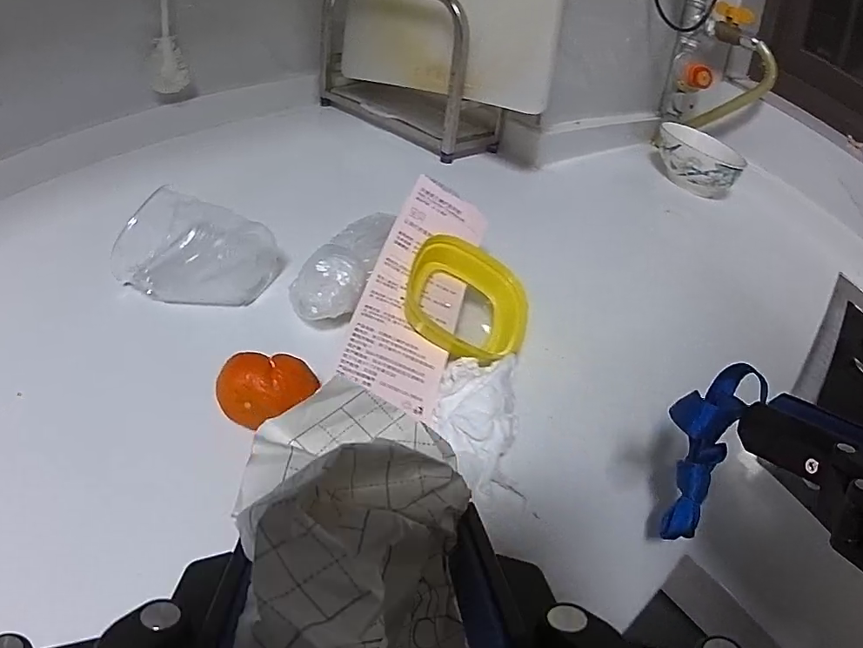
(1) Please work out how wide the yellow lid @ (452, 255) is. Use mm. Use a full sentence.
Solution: The yellow lid @ (452, 255) has a width of 74mm.
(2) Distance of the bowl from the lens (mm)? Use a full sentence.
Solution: Along the camera's viewing axis, the bowl is 474mm out.
